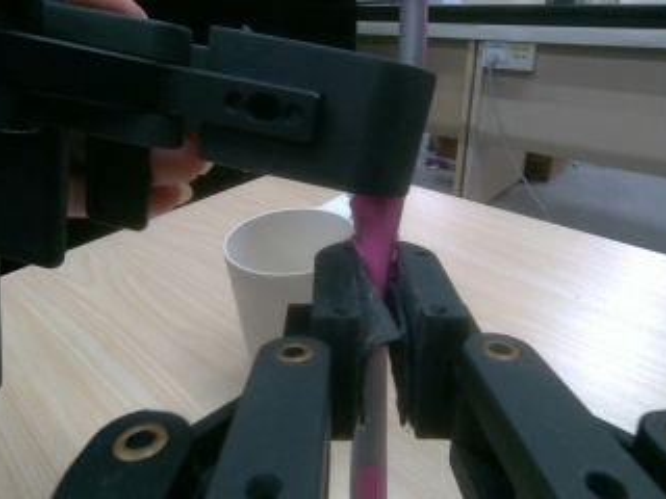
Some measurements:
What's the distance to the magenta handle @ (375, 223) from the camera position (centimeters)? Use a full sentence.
The distance between the camera and the magenta handle @ (375, 223) comes out to 8.2 centimeters.
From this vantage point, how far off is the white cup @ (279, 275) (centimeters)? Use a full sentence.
The range from the camera to the white cup @ (279, 275) is 22.0 centimeters.
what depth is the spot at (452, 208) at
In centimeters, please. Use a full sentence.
The spot at (452, 208) appears at a camera distance of 49.7 centimeters.
